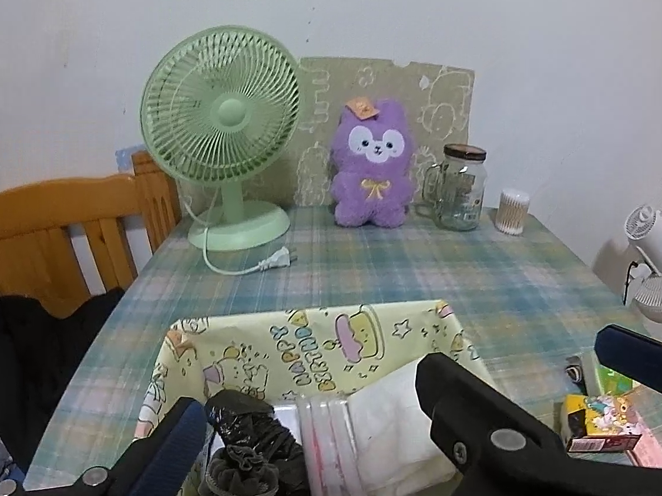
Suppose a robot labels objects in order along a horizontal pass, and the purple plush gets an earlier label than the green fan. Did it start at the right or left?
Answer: right
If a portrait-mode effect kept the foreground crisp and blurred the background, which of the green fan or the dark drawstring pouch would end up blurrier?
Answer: the green fan
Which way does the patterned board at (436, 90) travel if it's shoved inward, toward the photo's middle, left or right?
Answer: left
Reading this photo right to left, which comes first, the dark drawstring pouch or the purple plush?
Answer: the purple plush
